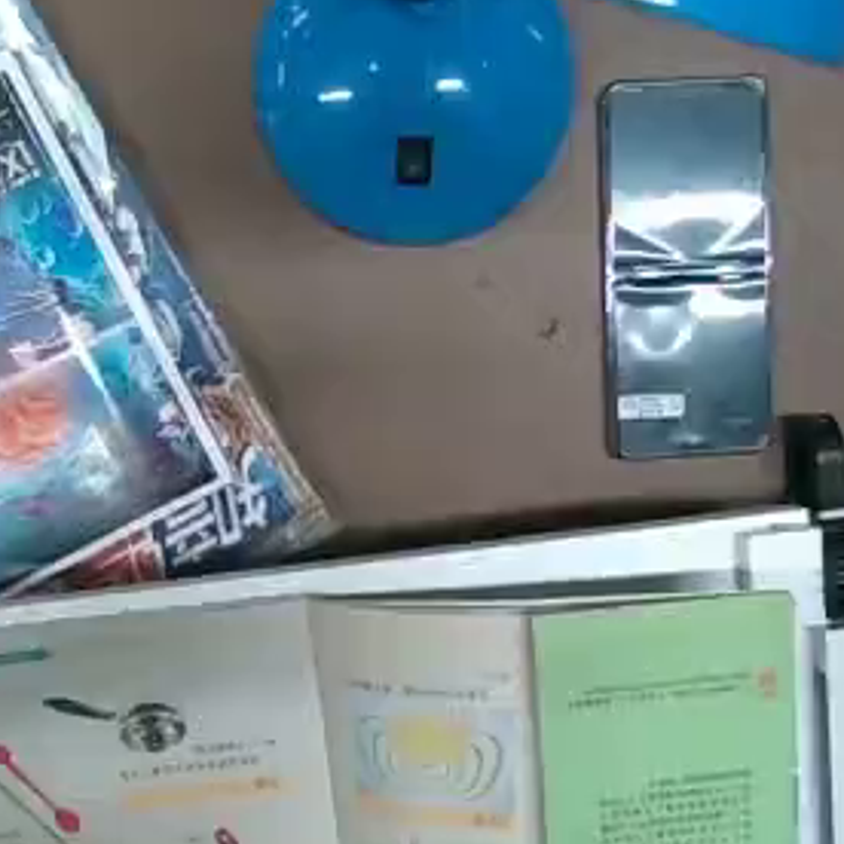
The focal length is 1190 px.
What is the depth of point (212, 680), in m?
0.439
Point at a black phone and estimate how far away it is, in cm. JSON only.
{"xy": [680, 258], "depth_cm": 53.3}
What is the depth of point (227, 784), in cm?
44.8
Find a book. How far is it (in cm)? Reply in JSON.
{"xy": [340, 799], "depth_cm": 44.3}
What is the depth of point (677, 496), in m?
0.562
